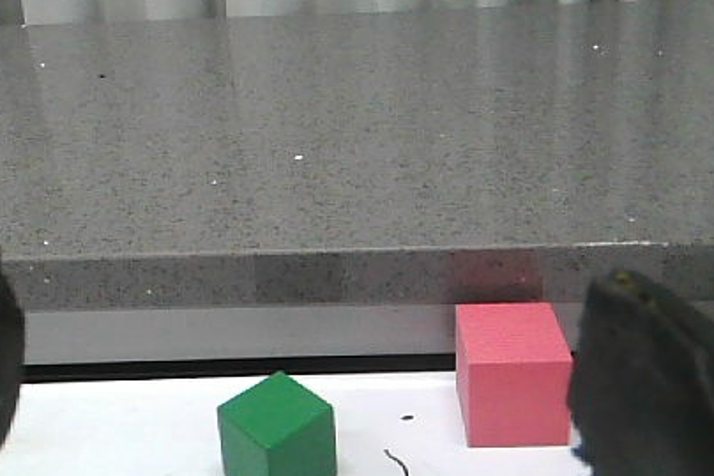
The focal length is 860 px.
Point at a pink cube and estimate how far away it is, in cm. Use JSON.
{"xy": [513, 372], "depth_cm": 50.0}
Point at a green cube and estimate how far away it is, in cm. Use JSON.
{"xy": [276, 443], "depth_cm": 46.3}
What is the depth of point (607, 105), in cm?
78.9
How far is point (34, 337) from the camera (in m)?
0.595
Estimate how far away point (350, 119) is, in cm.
78.6
